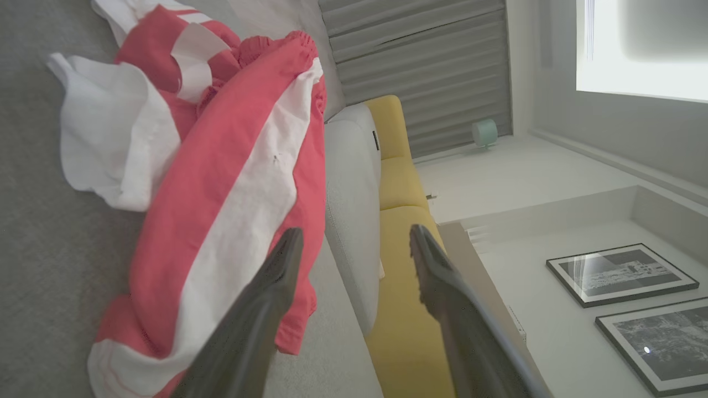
**the surface at (445, 179) vs the surface at (94, 287), which is further away**
the surface at (445, 179)

**Out of the surface at (402, 131) and the surface at (130, 378), which is closer in?**
the surface at (130, 378)

**For this image, determine the depth of the surface at (586, 211). A rough figure will do. Spell it out.**
six feet

